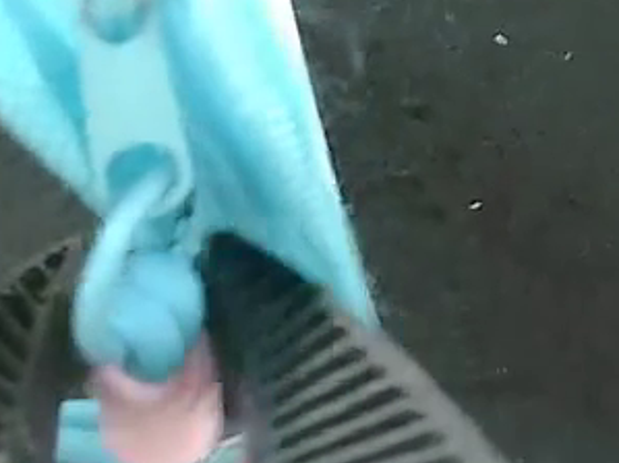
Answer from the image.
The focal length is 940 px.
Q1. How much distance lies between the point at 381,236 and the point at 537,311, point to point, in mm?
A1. About 45 millimeters, straight-line.

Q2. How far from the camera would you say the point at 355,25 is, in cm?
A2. The camera is 30.1 centimeters from the point at 355,25.

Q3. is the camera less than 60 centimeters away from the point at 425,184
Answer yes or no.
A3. Yes.

